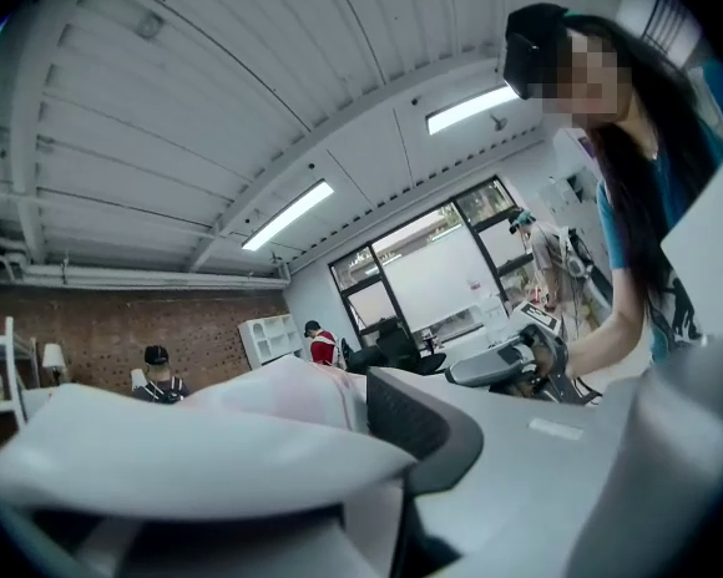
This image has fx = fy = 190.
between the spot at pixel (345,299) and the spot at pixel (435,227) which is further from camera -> The spot at pixel (345,299).
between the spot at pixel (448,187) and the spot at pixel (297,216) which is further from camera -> The spot at pixel (448,187).
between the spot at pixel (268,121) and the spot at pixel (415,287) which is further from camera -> The spot at pixel (415,287).
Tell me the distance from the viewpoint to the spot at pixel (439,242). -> 2.95 meters.
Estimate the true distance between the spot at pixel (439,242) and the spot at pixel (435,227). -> 0.27 meters.
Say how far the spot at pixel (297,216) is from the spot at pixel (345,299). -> 2.06 meters.
